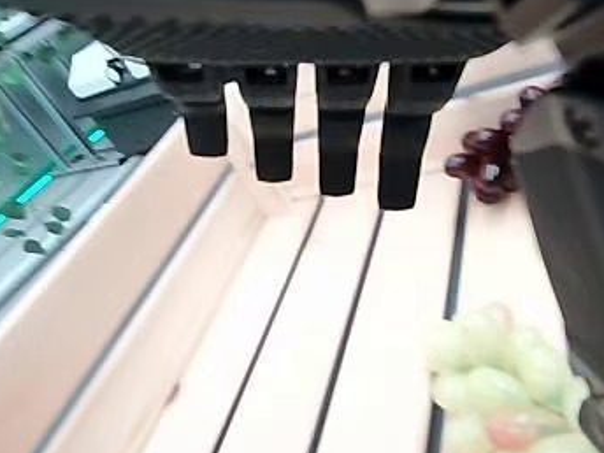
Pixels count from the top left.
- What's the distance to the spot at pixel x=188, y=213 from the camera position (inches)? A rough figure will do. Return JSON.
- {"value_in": 16}
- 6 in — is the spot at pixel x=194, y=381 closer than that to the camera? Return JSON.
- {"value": false}
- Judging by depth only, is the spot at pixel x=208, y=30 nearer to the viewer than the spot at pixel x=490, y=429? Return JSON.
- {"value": true}
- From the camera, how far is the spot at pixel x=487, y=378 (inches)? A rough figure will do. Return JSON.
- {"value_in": 10}
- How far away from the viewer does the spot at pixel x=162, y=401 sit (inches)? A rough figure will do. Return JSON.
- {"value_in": 13}
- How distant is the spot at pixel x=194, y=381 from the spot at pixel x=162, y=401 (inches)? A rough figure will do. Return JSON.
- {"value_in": 1}
